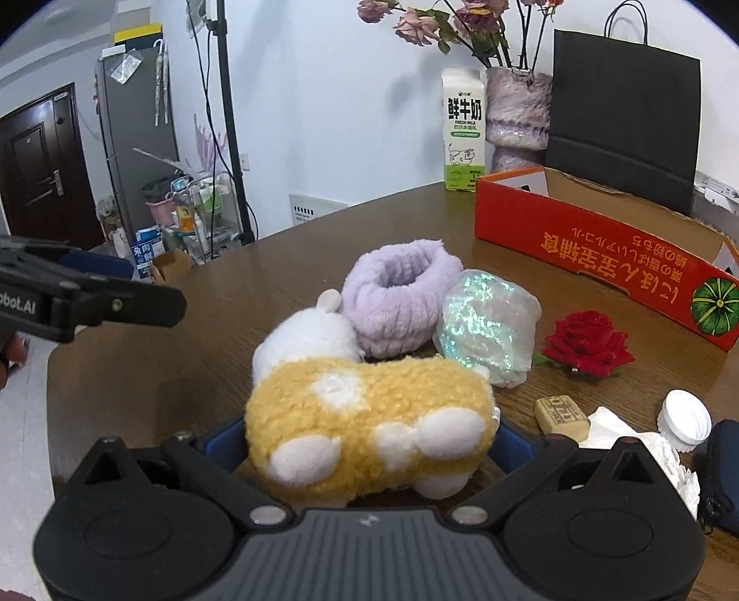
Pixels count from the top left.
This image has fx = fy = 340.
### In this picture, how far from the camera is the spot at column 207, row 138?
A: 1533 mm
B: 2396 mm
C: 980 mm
A: 1533 mm

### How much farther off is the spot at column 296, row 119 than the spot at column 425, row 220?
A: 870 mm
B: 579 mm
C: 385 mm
B: 579 mm

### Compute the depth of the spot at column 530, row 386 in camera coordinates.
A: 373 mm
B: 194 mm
B: 194 mm

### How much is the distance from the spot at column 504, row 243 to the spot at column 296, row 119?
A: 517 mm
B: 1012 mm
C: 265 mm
B: 1012 mm

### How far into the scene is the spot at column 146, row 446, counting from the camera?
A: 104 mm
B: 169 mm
B: 169 mm

